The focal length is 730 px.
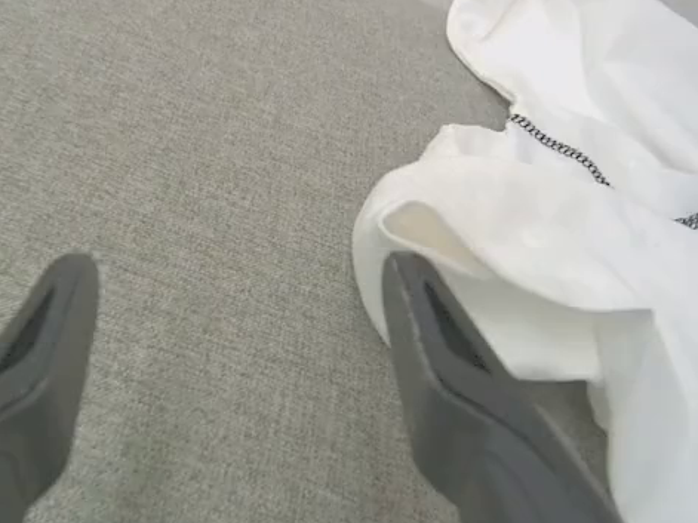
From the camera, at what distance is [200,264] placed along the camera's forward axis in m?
0.185

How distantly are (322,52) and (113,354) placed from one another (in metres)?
0.163

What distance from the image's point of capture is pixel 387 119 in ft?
0.868

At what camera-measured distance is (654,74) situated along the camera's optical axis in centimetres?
29.1

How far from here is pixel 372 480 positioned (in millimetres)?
171

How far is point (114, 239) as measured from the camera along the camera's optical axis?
17.9cm

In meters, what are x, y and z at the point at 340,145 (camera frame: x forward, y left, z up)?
(0.240, 0.003, 0.038)

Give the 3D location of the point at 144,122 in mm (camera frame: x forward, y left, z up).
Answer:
(210, 61, 41)

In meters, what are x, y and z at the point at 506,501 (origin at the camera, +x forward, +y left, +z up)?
(0.071, -0.014, -0.022)

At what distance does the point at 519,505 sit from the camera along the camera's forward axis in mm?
70

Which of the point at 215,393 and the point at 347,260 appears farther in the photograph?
the point at 347,260

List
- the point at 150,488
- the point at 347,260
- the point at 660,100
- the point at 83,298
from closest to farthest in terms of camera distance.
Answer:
1. the point at 83,298
2. the point at 150,488
3. the point at 347,260
4. the point at 660,100

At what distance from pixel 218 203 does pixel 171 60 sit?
0.067 meters

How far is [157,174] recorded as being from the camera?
198 mm

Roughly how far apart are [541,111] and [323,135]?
10.8 cm

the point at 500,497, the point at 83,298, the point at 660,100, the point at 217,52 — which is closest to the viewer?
the point at 500,497

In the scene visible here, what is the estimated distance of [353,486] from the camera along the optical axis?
168mm

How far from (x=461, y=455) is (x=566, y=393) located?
136 mm

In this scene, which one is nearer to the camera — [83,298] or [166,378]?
[83,298]

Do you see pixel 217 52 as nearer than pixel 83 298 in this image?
No

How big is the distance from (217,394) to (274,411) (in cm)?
1.4

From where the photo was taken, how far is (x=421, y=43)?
12.91 inches

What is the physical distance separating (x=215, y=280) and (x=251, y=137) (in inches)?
2.36
